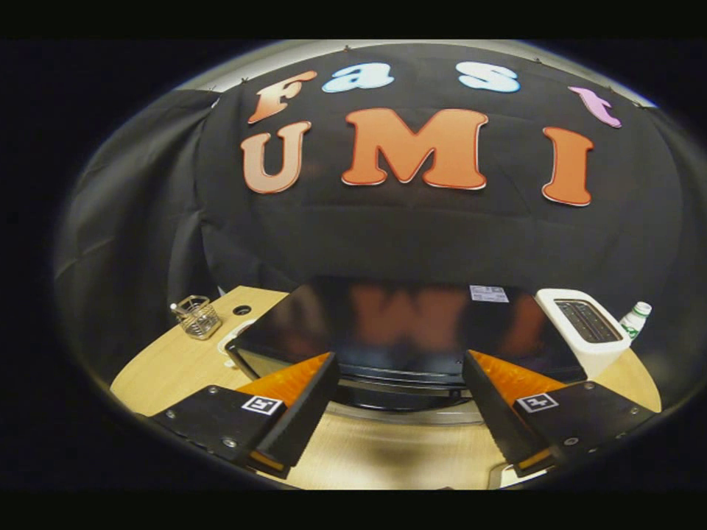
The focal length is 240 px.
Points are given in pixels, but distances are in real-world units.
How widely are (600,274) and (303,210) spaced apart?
91.7 centimetres

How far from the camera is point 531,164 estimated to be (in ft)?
1.359

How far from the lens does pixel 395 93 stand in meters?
0.455

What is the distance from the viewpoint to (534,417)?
0.051 m

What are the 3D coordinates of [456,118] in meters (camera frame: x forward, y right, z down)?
(0.432, 0.218, -0.408)

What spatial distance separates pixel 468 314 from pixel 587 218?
1.725 ft

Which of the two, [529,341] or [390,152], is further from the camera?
[390,152]

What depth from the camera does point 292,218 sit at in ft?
2.371

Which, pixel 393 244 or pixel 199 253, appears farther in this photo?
pixel 199 253

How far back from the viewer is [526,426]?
50mm

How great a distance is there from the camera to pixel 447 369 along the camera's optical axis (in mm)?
177

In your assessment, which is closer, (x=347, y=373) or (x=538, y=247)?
(x=347, y=373)

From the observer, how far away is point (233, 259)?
3.029ft

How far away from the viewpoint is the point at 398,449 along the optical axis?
0.733 feet

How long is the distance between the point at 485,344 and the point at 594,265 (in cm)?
58.4

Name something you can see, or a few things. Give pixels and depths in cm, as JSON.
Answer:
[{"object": "toaster oven", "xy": [395, 331], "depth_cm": 24.2}]

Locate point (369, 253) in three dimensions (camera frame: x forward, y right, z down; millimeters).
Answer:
(671, 43, -37)

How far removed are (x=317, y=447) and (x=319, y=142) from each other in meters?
0.754
